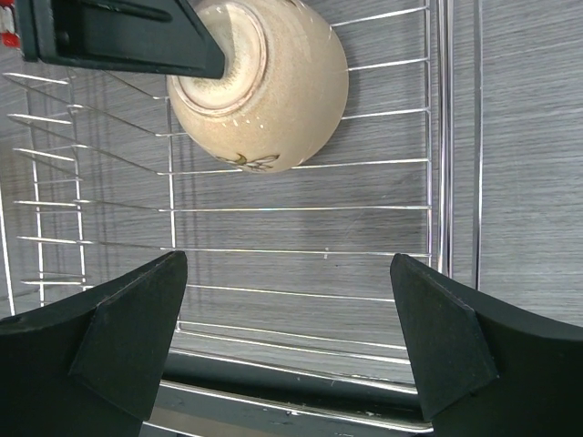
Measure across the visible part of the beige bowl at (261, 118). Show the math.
Physical span ≈ 10.6 cm
Edge pixels: (168, 86), (347, 86)
Span in pixels = 347 - 168 = 179 px
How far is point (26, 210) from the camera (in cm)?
39.0
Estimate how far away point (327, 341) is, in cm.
27.6
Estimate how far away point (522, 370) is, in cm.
6.5
